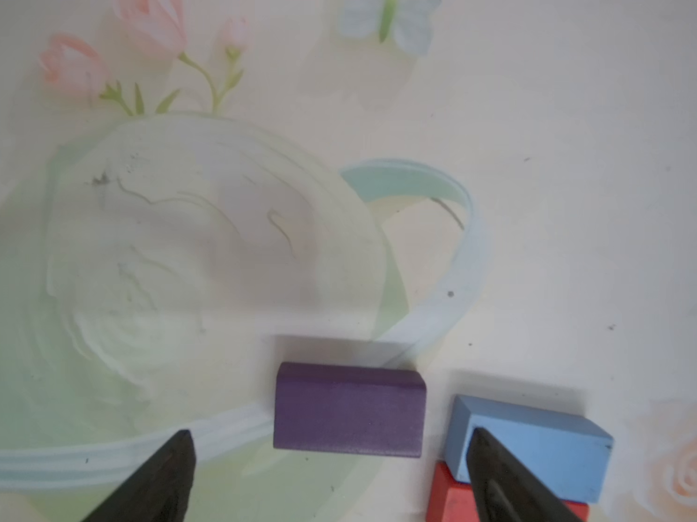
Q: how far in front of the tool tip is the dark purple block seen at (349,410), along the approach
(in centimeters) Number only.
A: 2.8
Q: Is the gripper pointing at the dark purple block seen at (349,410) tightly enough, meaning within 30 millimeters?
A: yes
